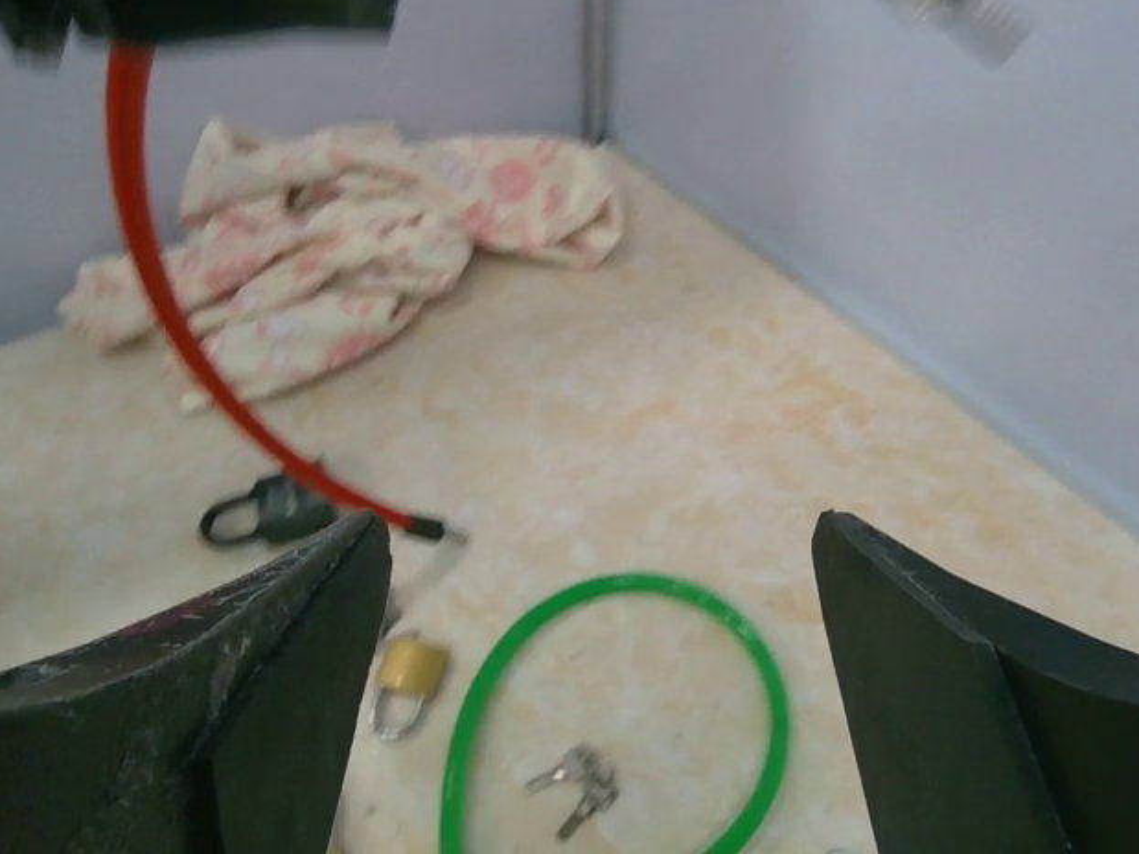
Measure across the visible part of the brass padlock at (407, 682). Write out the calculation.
True size ≈ 5.8 cm
Edge pixels: (392, 738), (420, 639)
Size in the image = √((420 − 392)² + (738 − 639)²) = 103 px
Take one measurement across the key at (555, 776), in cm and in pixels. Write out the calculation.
True size ≈ 4.2 cm
Edge pixels: (530, 792), (595, 753)
Size in the image = √((595 − 530)² + (792 − 753)²) = 76 px
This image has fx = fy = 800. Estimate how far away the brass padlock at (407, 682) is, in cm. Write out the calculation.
Depth = focal length × true size / size in the image = 800 × 5.8 / 103 = 45.0 cm
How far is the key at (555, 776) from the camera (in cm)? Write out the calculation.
Depth = focal length × true size / size in the image = 800 × 4.2 / 76 = 44.2 cm
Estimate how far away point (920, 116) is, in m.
0.62
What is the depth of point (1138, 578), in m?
0.57
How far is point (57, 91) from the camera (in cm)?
61.2
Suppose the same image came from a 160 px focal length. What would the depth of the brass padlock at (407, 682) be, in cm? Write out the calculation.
Depth = focal length × true size / size in the image = 160 × 5.8 / 103 = 9.0 cm
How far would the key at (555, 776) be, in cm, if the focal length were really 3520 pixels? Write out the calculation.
Depth = focal length × true size / size in the image = 3520 × 4.2 / 76 = 194.5 cm
